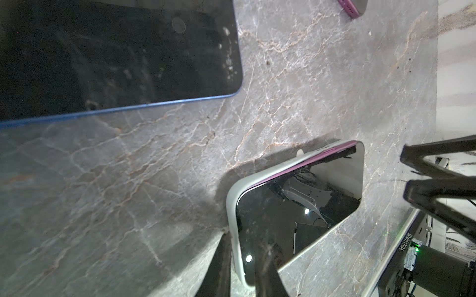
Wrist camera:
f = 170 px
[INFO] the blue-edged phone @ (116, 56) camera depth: 7 cm
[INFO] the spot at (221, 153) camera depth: 10 cm
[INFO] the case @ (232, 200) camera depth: 10 cm
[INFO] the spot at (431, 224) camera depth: 37 cm
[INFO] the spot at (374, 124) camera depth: 21 cm
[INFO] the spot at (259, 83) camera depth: 12 cm
